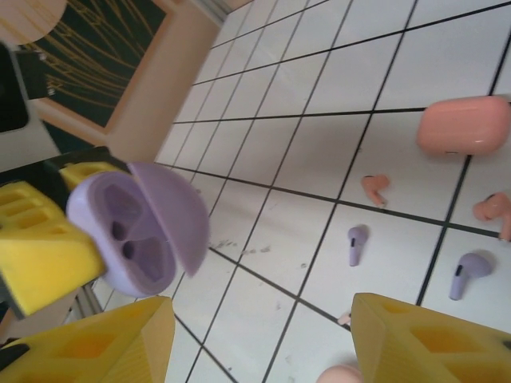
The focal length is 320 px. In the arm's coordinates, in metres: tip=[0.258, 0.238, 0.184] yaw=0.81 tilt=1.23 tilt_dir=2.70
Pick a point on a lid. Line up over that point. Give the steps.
Lid: pixel (178, 207)
Where the gripper would land: (451, 370)
Error right in the image ≈ -0.019 m
Error up in the image ≈ 0.034 m
Image right, in the arm's axes = (cos(yaw), sin(yaw)) = (cos(0.81), sin(0.81)) = (0.689, 0.724)
Image up, in the arm's axes = (-sin(yaw), cos(yaw)) = (-0.724, 0.689)
Move = error right * image right + error up * image up = -0.019 * (0.689, 0.724) + 0.034 * (-0.724, 0.689) = (-0.038, 0.010) m
New position = tip + move = (0.258, 0.238) + (-0.038, 0.010) = (0.220, 0.248) m
Distance to move = sqrt((-0.038)^2 + 0.010^2) = 0.039 m
Lined up before the move (within 0.02 m)? 0.039 >= 0.02, so no
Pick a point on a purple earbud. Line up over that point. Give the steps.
Purple earbud: pixel (473, 265)
Where the gripper would land: (451, 370)
Error right in the image ≈ 0.035 m
Error up in the image ≈ 0.056 m
Image right, in the arm's axes = (cos(yaw), sin(yaw)) = (cos(0.81), sin(0.81)) = (0.689, 0.724)
Image up, in the arm's axes = (-sin(yaw), cos(yaw)) = (-0.724, 0.689)
Move = error right * image right + error up * image up = 0.035 * (0.689, 0.724) + 0.056 * (-0.724, 0.689) = (-0.016, 0.064) m
New position = tip + move = (0.258, 0.238) + (-0.016, 0.064) = (0.242, 0.302) m
Distance to move = sqrt((-0.016)^2 + 0.064^2) = 0.066 m
Lined up before the move (within 0.02 m)? 0.066 >= 0.02, so no
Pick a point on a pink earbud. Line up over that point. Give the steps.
Pink earbud: pixel (373, 183)
Where the gripper would land: (451, 370)
Error right in the image ≈ -0.009 m
Error up in the image ≈ 0.142 m
Image right, in the arm's axes = (cos(yaw), sin(yaw)) = (cos(0.81), sin(0.81)) = (0.689, 0.724)
Image up, in the arm's axes = (-sin(yaw), cos(yaw)) = (-0.724, 0.689)
Move = error right * image right + error up * image up = -0.009 * (0.689, 0.724) + 0.142 * (-0.724, 0.689) = (-0.109, 0.091) m
New position = tip + move = (0.258, 0.238) + (-0.109, 0.091) = (0.149, 0.329) m
Distance to move = sqrt((-0.109)^2 + 0.091^2) = 0.142 m
Lined up before the move (within 0.02 m)? 0.142 >= 0.02, so no
